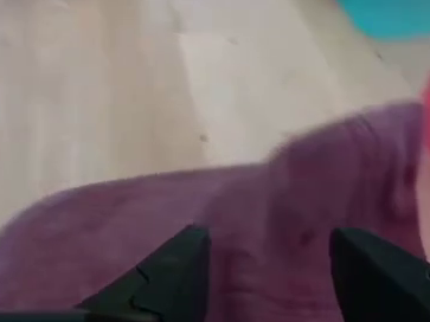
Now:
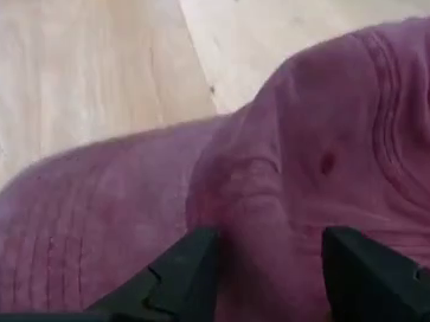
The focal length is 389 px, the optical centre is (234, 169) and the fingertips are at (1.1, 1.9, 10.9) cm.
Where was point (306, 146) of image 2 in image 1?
[290, 221]
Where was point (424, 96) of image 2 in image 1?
[399, 180]
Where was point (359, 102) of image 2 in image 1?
[341, 185]
